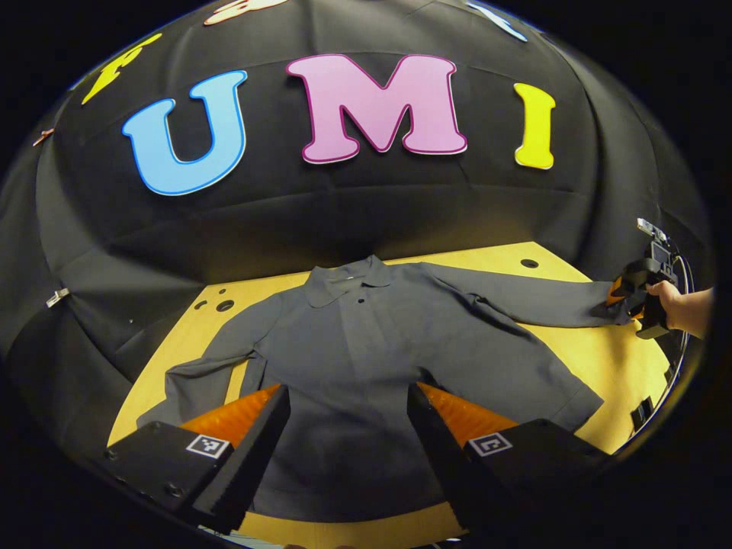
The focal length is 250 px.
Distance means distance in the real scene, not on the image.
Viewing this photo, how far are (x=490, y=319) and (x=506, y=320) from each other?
0.03 metres

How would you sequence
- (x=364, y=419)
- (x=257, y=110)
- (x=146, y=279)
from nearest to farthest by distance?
(x=364, y=419) < (x=257, y=110) < (x=146, y=279)

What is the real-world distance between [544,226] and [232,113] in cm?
92.5

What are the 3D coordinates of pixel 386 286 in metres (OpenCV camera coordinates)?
(0.049, 0.031, 0.570)

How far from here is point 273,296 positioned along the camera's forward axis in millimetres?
575

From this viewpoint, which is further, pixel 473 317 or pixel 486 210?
pixel 486 210

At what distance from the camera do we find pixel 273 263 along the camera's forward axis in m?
0.64

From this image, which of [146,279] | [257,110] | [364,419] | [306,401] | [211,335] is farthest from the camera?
[146,279]

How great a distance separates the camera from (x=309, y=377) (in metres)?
0.34

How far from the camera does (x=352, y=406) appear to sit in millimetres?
279

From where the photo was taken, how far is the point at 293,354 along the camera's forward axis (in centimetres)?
39.3

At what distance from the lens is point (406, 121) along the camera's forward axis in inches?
15.92

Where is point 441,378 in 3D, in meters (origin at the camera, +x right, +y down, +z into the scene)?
(0.102, 0.155, 0.287)

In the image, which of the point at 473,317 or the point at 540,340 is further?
the point at 473,317

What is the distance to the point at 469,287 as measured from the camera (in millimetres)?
499

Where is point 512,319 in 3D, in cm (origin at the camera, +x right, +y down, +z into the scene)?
(27.8, 9.4, 39.7)

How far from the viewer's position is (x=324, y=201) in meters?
0.52

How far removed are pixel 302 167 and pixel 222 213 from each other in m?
0.23

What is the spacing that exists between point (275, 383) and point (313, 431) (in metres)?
0.12

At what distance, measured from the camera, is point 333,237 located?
60.1cm

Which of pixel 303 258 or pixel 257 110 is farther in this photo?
pixel 303 258

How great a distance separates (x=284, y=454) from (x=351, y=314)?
0.33 m

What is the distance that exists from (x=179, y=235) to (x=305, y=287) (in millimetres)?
392
